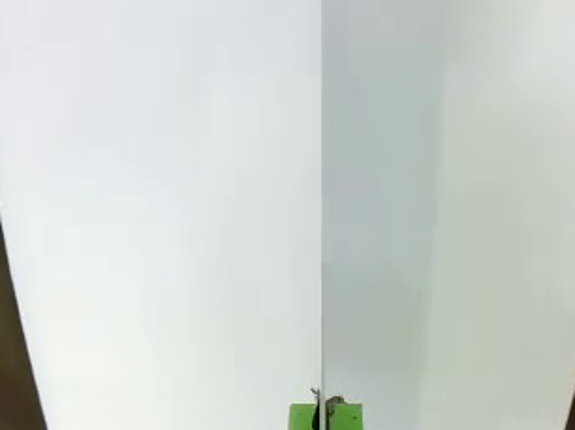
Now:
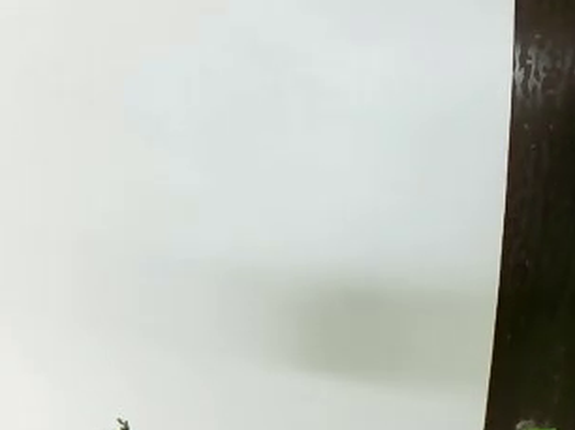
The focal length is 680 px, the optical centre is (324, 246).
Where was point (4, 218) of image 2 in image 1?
[78, 171]
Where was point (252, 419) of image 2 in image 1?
[328, 400]
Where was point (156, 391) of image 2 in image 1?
[228, 362]
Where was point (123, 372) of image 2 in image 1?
[194, 339]
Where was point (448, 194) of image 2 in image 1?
[560, 177]
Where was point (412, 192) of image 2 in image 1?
[521, 172]
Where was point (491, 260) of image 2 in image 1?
out of view
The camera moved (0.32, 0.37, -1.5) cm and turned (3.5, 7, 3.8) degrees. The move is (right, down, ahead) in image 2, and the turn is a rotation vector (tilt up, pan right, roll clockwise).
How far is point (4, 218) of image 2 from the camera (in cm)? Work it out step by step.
Same point in image 1: (78, 171)
Lens distortion: too large to triangulate
Depth by eye ~ 22.3 cm
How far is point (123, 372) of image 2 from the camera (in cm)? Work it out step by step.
Same point in image 1: (194, 339)
Lens distortion: too large to triangulate
Depth by eye ~ 22.8 cm
